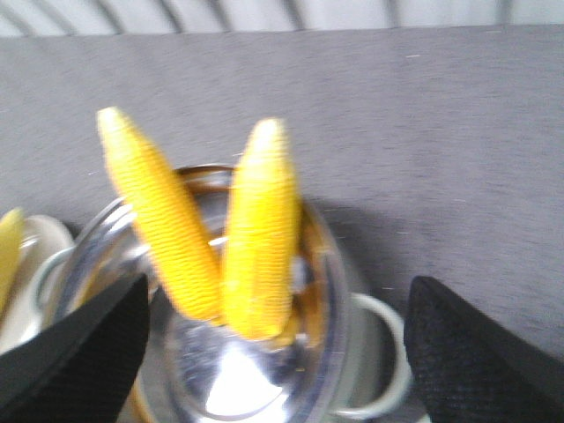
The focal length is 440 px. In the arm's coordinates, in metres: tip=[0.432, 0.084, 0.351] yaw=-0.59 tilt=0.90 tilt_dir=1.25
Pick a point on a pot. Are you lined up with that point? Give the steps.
Pot: pixel (203, 374)
Spot straight below the gripper: (386, 393)
Error right in the image ≈ -0.157 m
Error up in the image ≈ 0.017 m
Image right, in the arm's axes = (cos(yaw), sin(yaw)) = (cos(-0.59), sin(-0.59)) = (0.831, -0.556)
Image up, in the arm's axes = (-sin(yaw), cos(yaw)) = (0.556, 0.831)
Move = error right × image right + error up × image up = -0.157 × (0.831, -0.556) + 0.017 × (0.556, 0.831) = (-0.121, 0.101) m
Target = tip + move = (0.432, 0.084) + (-0.121, 0.101) = (0.311, 0.185) m
Distance to move = √((-0.121)² + 0.101²) = 0.158 m
Lined up (within 0.02 m)? 0.158 ≥ 0.02, so no
